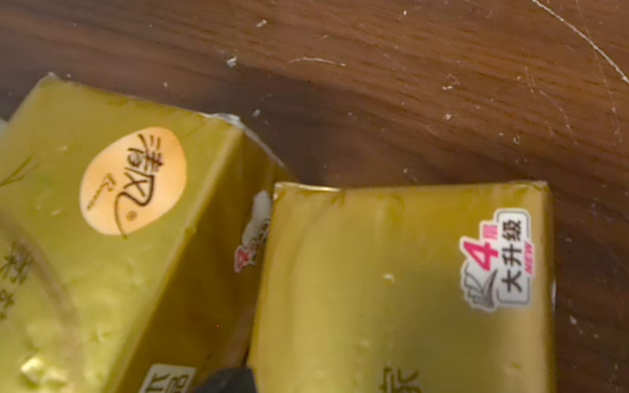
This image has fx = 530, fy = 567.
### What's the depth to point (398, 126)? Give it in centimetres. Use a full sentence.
The z-distance from the camera to point (398, 126) is 25.1 centimetres.

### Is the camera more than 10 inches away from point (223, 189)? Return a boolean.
false

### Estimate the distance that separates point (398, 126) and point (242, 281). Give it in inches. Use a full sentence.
Between point (398, 126) and point (242, 281), the distance is 3.6 inches.

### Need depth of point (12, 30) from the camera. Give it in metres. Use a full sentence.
In camera coordinates, point (12, 30) has a depth of 0.365 metres.

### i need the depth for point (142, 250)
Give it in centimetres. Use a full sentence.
In this image, the depth of point (142, 250) is roughly 18.4 centimetres.

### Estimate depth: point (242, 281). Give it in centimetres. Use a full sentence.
Point (242, 281) appears at a camera distance of 21.9 centimetres.

